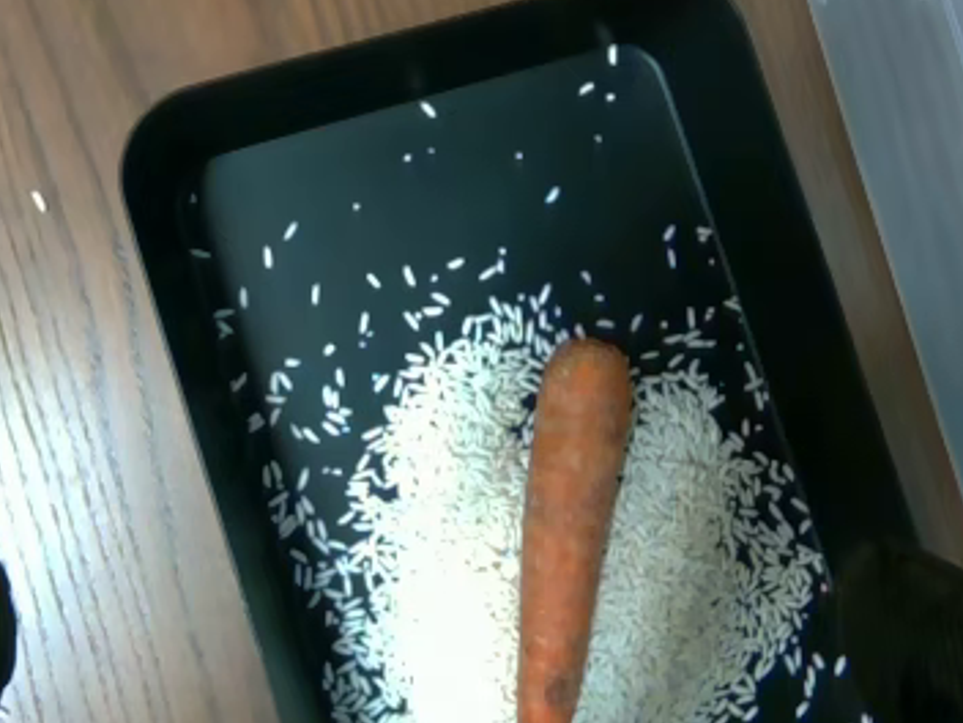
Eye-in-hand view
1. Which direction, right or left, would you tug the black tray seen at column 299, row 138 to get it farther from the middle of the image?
Left.
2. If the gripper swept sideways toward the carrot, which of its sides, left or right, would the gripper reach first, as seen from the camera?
Left.
